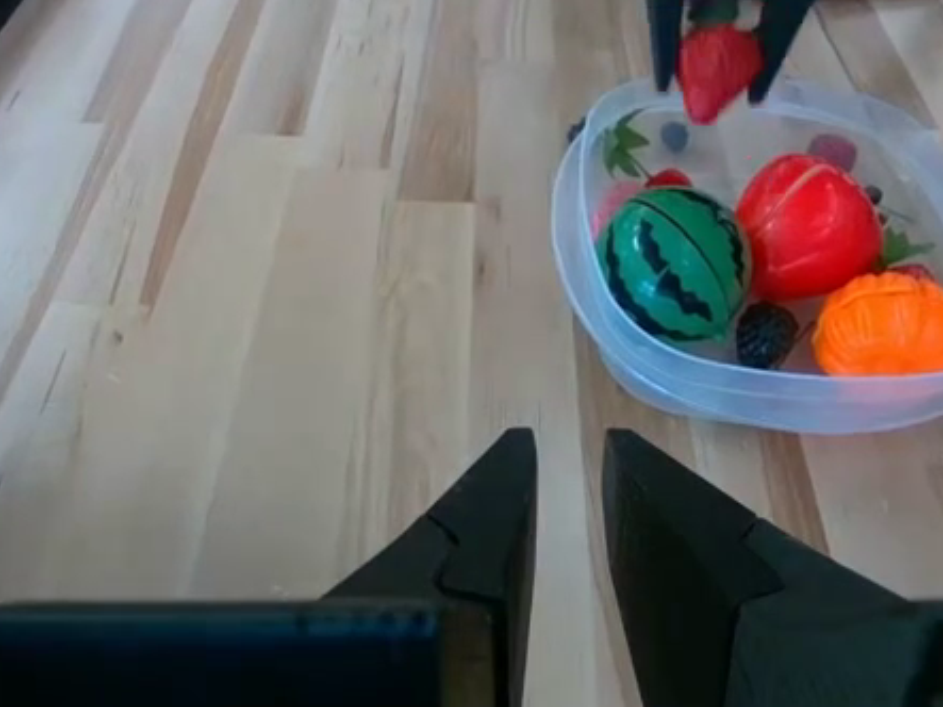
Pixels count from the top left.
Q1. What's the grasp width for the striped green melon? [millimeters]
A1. ~54 millimeters

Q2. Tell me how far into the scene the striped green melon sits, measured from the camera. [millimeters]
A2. ~241 millimeters

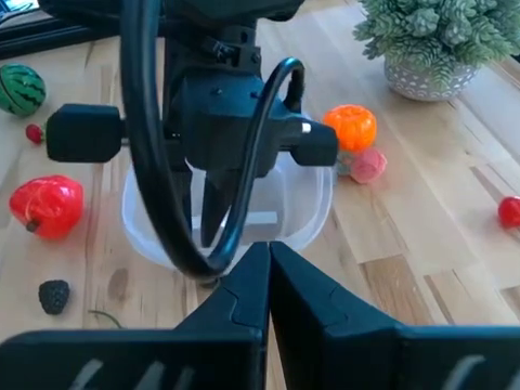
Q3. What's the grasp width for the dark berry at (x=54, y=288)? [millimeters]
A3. ~22 millimeters

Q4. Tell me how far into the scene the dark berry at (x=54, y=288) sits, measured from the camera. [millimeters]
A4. ~284 millimeters

